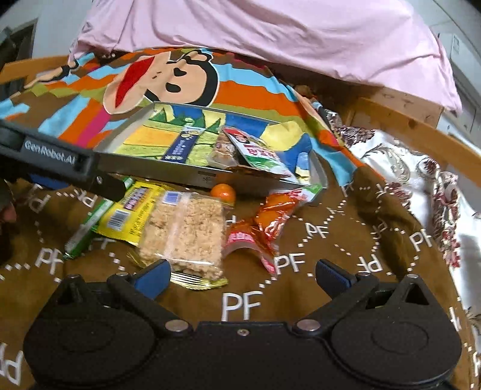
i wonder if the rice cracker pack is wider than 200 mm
No

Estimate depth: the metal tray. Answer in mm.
289 mm

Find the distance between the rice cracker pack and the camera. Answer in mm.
199 mm

